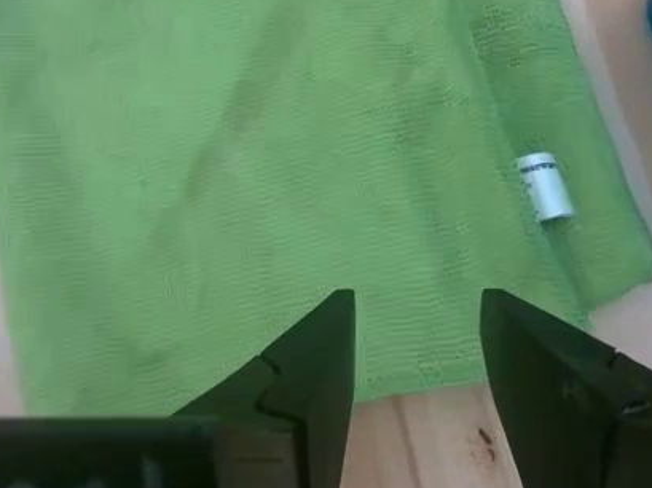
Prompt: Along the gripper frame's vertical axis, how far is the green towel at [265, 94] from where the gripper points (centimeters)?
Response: The gripper should go 3.2 centimeters up.

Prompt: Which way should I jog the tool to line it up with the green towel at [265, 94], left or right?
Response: The green towel at [265, 94]? left.

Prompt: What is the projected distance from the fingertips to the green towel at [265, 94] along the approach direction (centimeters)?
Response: 9.2 centimeters from the fingertips.

